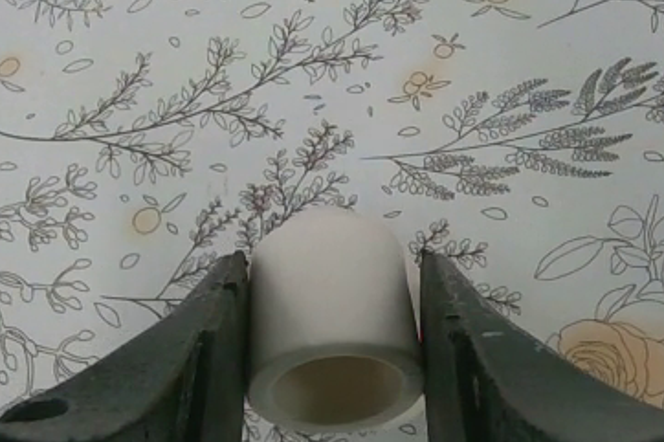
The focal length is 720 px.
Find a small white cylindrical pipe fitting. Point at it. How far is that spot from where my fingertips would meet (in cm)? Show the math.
Where the fingertips would meet: pixel (340, 280), depth ≈ 14.9 cm
Small white cylindrical pipe fitting: pixel (332, 314), depth ≈ 12.9 cm
Forward = object depth - fingertip depth = 12.9 - 14.9 = -2.0 cm
Right of the fingertips ≈ -0.1 cm
Down from the fingertips ≈ 0.3 cm
Total distance = sqrt(forward^2 + right^2 + down^2) = sqrt((-2.0)^2 + (-0.1)^2 + 0.3^2) = 2.0 cm
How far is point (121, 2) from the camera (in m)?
0.264
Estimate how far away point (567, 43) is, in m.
0.223
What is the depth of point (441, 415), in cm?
11.3
